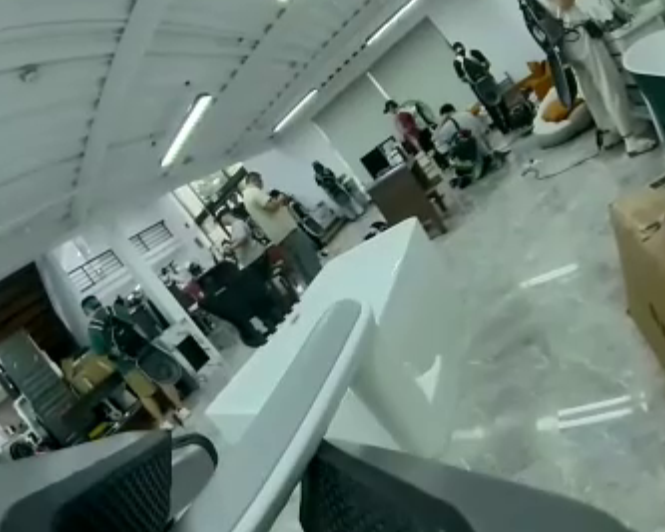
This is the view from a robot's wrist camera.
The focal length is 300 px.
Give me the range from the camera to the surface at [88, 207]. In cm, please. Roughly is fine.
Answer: Approximately 277 centimeters.
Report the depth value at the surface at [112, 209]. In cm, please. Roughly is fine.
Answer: Approximately 337 centimeters.
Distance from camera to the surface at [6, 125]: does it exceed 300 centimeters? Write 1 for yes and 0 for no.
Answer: 0
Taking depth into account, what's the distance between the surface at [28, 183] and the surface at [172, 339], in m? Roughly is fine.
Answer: Approximately 2.41 meters.
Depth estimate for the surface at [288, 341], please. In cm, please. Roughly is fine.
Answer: Approximately 140 centimeters.
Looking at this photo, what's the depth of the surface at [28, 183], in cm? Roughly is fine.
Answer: Approximately 190 centimeters.
